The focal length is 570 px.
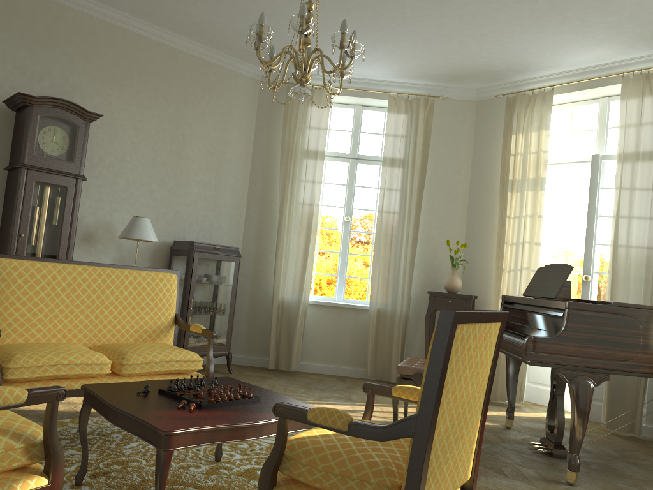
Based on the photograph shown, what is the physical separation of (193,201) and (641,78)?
188 inches

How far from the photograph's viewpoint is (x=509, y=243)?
6238 mm

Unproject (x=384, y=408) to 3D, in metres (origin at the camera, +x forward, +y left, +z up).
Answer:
(5.26, -0.54, -1.52)

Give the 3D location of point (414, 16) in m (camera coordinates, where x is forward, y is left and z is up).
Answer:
(5.17, -0.80, 2.09)

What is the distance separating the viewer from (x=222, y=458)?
134 inches

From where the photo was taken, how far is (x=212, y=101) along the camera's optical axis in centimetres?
657

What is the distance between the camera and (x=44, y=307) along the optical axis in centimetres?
357

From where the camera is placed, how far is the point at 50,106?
4.89 metres

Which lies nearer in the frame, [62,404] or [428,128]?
[62,404]

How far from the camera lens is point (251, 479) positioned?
10.2ft

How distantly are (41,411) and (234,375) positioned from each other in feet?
7.69

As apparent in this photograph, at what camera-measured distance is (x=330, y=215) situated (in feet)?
23.7

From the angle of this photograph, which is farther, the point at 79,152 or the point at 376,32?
the point at 376,32

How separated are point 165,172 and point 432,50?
10.3 feet

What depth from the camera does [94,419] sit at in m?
3.92

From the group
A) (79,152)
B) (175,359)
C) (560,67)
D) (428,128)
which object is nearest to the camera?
(175,359)

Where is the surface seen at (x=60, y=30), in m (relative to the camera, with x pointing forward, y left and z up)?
(5.41, 2.55, 2.05)

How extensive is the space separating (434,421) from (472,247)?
5.26 meters

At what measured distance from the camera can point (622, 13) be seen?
4742mm

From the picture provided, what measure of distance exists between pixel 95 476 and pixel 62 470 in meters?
1.16

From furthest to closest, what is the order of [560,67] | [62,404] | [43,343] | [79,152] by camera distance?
[560,67]
[79,152]
[62,404]
[43,343]

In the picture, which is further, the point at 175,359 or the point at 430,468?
the point at 175,359

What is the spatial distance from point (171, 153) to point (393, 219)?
265 cm
